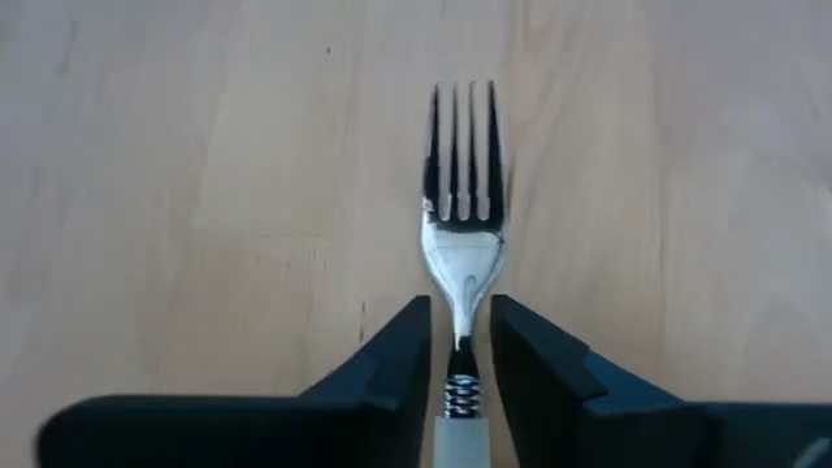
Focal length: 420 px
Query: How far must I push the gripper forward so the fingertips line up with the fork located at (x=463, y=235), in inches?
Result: 0.5
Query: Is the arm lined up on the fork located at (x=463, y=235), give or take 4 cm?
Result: Yep
